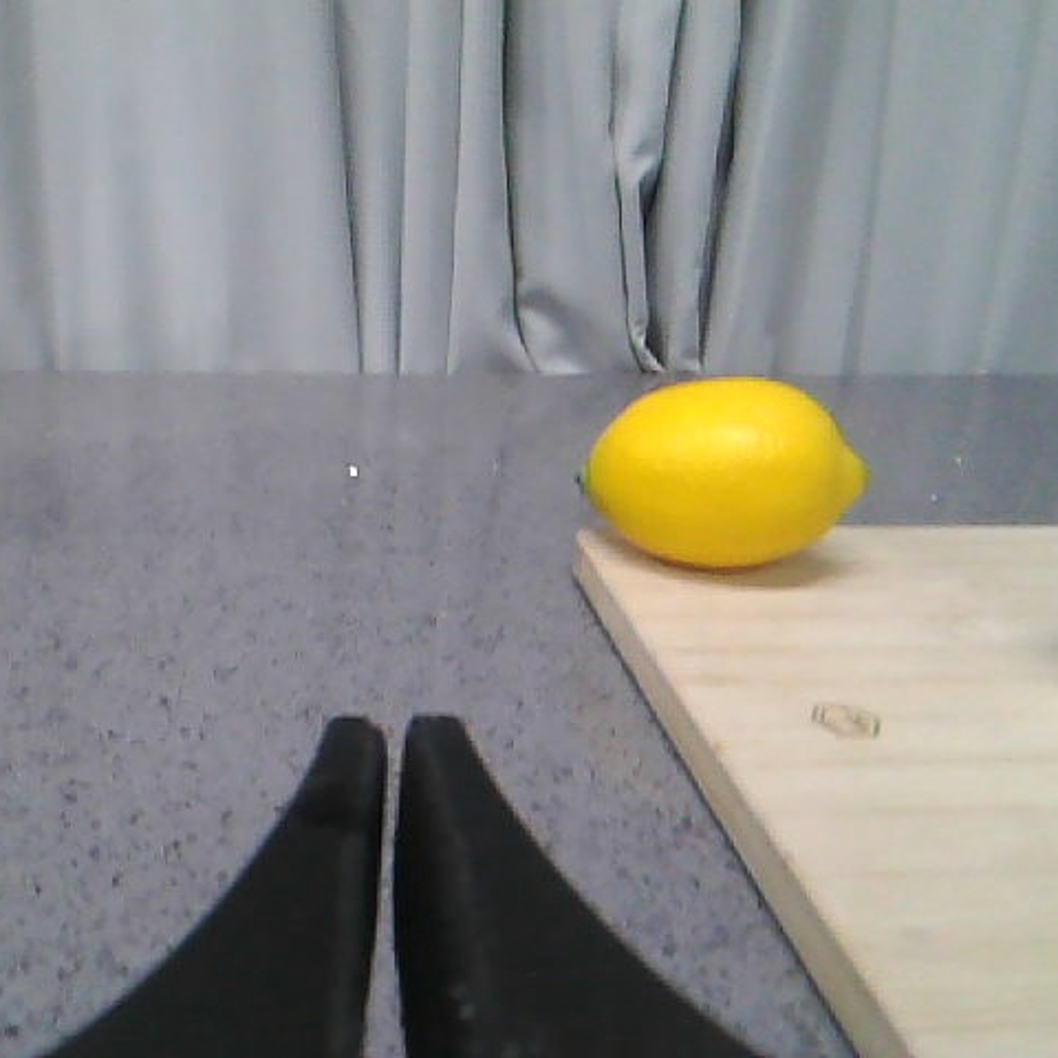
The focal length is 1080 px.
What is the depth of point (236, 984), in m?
0.068
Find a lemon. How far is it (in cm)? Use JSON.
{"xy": [719, 472], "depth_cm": 34.6}
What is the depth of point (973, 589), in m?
0.376
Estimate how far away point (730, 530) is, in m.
0.350
